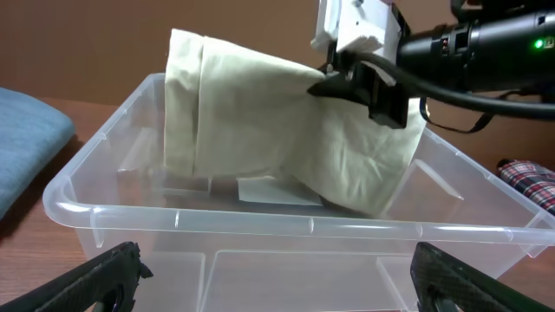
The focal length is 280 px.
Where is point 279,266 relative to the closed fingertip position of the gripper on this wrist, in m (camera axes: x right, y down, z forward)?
(0.001, 0.048, 0.114)

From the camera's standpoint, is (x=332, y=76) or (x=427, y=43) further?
(x=332, y=76)

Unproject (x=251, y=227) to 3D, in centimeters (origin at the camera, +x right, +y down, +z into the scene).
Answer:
(-1.6, 4.1, 16.3)

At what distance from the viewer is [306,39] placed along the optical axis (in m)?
0.541

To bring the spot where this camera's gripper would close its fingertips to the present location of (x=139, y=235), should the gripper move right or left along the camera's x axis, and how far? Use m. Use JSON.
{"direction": "left", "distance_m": 0.085}

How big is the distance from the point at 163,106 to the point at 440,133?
66.1 centimetres

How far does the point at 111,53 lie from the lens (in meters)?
0.510

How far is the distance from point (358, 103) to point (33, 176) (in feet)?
1.236

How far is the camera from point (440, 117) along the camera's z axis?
2.260 feet

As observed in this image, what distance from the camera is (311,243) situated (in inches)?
7.69

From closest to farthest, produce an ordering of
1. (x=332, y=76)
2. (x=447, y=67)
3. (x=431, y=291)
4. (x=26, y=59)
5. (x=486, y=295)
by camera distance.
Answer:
(x=486, y=295) → (x=431, y=291) → (x=447, y=67) → (x=332, y=76) → (x=26, y=59)

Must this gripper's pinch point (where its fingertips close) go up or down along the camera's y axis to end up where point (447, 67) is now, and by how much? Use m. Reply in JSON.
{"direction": "up", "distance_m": 0.101}

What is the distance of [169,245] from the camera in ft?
0.597

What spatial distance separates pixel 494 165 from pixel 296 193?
23.41 inches

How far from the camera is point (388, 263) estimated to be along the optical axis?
22.2cm

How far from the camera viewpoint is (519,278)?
0.370 meters

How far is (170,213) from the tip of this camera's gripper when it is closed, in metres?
0.092

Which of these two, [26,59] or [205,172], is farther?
[26,59]

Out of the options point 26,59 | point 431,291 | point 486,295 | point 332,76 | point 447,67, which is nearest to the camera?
point 486,295

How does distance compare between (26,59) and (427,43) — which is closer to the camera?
(427,43)

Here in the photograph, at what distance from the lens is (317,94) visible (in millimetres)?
295

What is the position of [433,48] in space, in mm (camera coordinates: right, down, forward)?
(117, -82, 212)

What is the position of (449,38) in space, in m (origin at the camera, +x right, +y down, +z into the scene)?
(0.126, -0.087, 0.205)

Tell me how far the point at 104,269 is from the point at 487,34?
248 millimetres

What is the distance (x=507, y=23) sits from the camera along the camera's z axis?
7.21 inches

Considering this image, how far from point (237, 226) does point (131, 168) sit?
174mm

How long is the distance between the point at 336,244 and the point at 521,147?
34.20 inches
